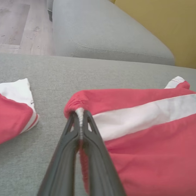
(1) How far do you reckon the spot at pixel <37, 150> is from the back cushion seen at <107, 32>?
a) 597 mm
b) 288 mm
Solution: a)
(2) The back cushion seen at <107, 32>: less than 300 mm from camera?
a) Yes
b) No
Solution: b)
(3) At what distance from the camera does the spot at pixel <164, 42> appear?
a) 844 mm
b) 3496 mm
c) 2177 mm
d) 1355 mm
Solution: a)
